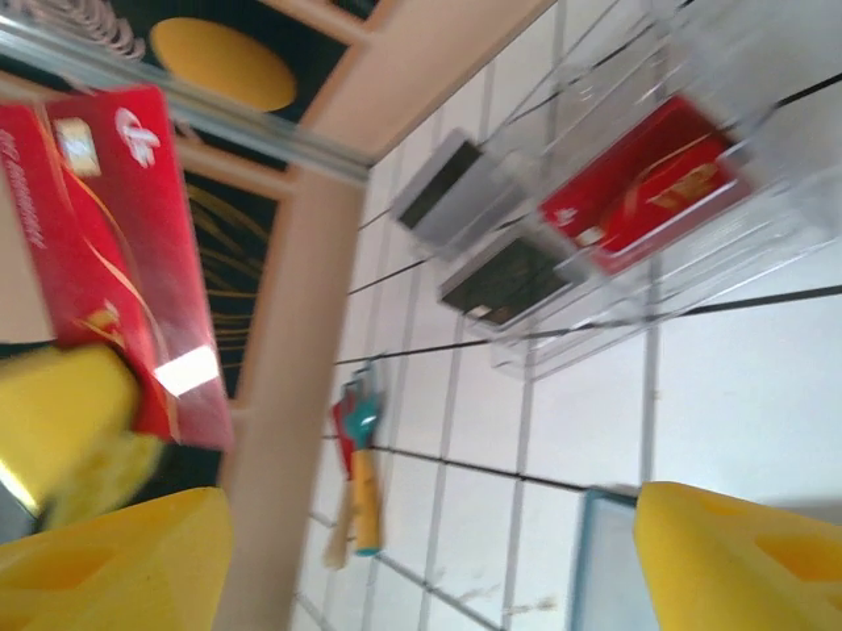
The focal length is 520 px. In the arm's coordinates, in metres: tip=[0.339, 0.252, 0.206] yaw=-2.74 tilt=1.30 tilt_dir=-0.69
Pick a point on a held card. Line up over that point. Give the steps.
Held card: at (107, 251)
Spot straight below the gripper: right of the image
Gap right in the image ~ -0.035 m
Gap up in the image ~ 0.058 m
Image right, in the arm's axes = (cos(yaw), sin(yaw)) = (cos(-2.74), sin(-2.74)) = (-0.920, -0.391)
Image up, in the arm's axes = (-sin(yaw), cos(yaw)) = (0.391, -0.920)
Move = gap right * image right + gap up * image up = -0.035 * (-0.920, -0.391) + 0.058 * (0.391, -0.920) = (0.055, -0.040) m
Goal = tip + move = (0.339, 0.252) + (0.055, -0.040) = (0.394, 0.212) m
Length of the move = sqrt(0.055**2 + (-0.040)**2) = 0.068 m
Already lined up (within 0.02 m)? 0.068 >= 0.02, so no
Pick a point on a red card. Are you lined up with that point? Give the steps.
Red card: at (645, 184)
Spot straight below the gripper: right of the image
Gap right in the image ~ -0.013 m
Gap up in the image ~ 0.164 m
Image right, in the arm's axes = (cos(yaw), sin(yaw)) = (cos(-2.74), sin(-2.74)) = (-0.920, -0.391)
Image up, in the arm's axes = (-sin(yaw), cos(yaw)) = (0.391, -0.920)
Move = gap right * image right + gap up * image up = -0.013 * (-0.920, -0.391) + 0.164 * (0.391, -0.920) = (0.076, -0.146) m
Goal = tip + move = (0.339, 0.252) + (0.076, -0.146) = (0.415, 0.106) m
Length of the move = sqrt(0.076**2 + (-0.146)**2) = 0.165 m
Lined up (within 0.02 m)? 0.165 >= 0.02, so no
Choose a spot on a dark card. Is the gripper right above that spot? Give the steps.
Dark card: at (507, 281)
Spot straight below the gripper: right of the image
Gap right in the image ~ -0.115 m
Gap up in the image ~ 0.170 m
Image right, in the arm's axes = (cos(yaw), sin(yaw)) = (cos(-2.74), sin(-2.74)) = (-0.920, -0.391)
Image up, in the arm's axes = (-sin(yaw), cos(yaw)) = (0.391, -0.920)
Move = gap right * image right + gap up * image up = -0.115 * (-0.920, -0.391) + 0.170 * (0.391, -0.920) = (0.172, -0.111) m
Goal = tip + move = (0.339, 0.252) + (0.172, -0.111) = (0.511, 0.141) m
Length of the move = sqrt(0.172**2 + (-0.111)**2) = 0.205 m
Lined up (within 0.02 m)? 0.205 >= 0.02, so no
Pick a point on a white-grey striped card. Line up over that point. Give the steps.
White-grey striped card: at (447, 191)
Spot straight below the gripper: right of the image
Gap right in the image ~ -0.108 m
Gap up in the image ~ 0.221 m
Image right, in the arm's axes = (cos(yaw), sin(yaw)) = (cos(-2.74), sin(-2.74)) = (-0.920, -0.391)
Image up, in the arm's axes = (-sin(yaw), cos(yaw)) = (0.391, -0.920)
Move = gap right * image right + gap up * image up = -0.108 * (-0.920, -0.391) + 0.221 * (0.391, -0.920) = (0.186, -0.161) m
Goal = tip + move = (0.339, 0.252) + (0.186, -0.161) = (0.525, 0.091) m
Length of the move = sqrt(0.186**2 + (-0.161)**2) = 0.246 m
Already lined up (within 0.02 m)? 0.246 >= 0.02, so no
